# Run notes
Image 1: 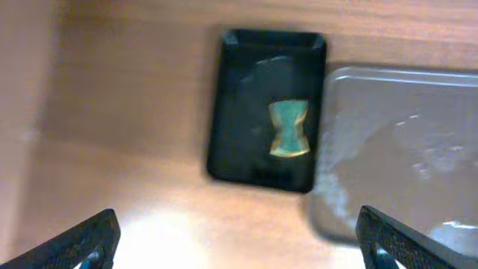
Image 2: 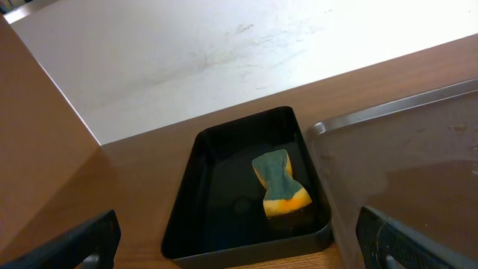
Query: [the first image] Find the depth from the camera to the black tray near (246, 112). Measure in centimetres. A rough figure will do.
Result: Around 45 centimeters.
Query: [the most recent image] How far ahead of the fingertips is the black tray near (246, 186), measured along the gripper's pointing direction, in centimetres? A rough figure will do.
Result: Around 22 centimeters.
